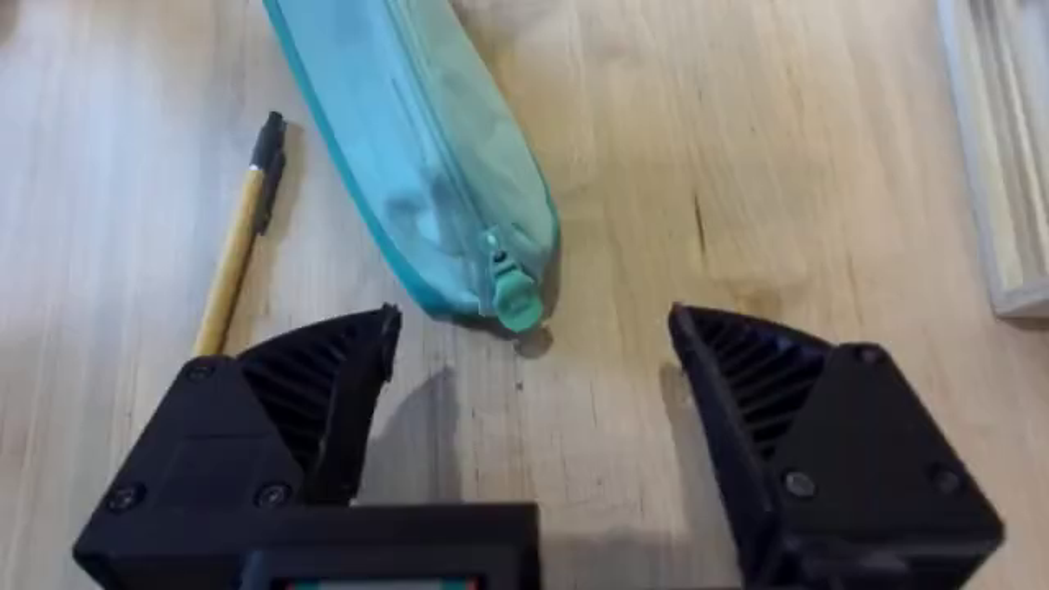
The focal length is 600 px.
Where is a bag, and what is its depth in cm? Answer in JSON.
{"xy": [435, 161], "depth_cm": 22.4}
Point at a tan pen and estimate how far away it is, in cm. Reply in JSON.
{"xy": [253, 212], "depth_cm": 30.0}
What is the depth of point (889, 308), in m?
0.28
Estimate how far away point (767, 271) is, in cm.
28.3
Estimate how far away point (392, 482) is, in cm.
26.4
